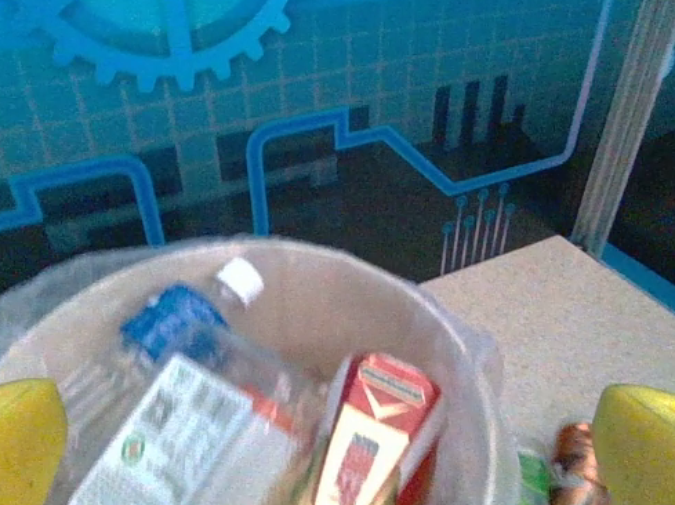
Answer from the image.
[INFO] claw tip to the translucent whitish bin at pixel (326, 307) distance (inches): 10.9
